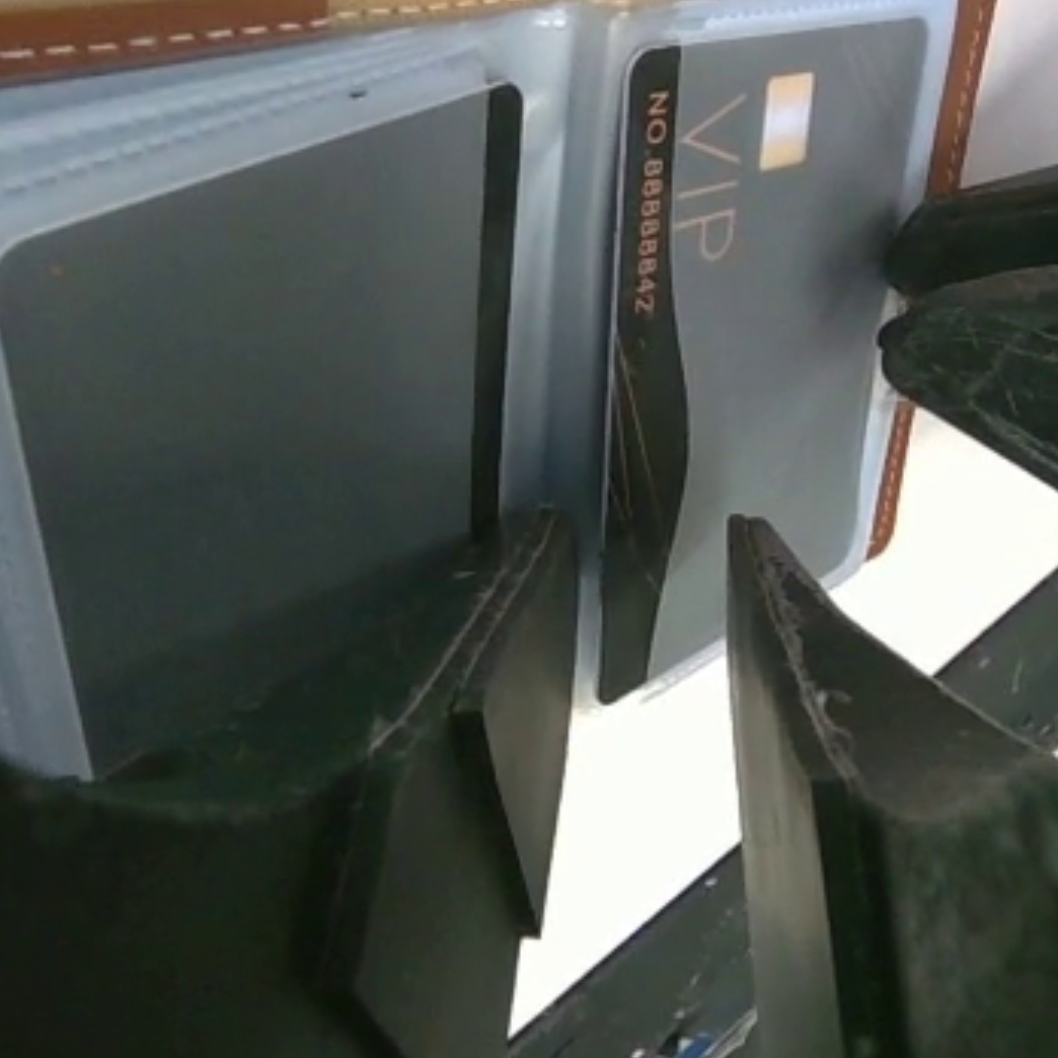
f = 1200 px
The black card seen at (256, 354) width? 4.7 centimeters
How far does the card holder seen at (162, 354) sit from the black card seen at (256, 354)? 0.9 centimeters
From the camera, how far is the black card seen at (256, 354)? 10.7 centimeters
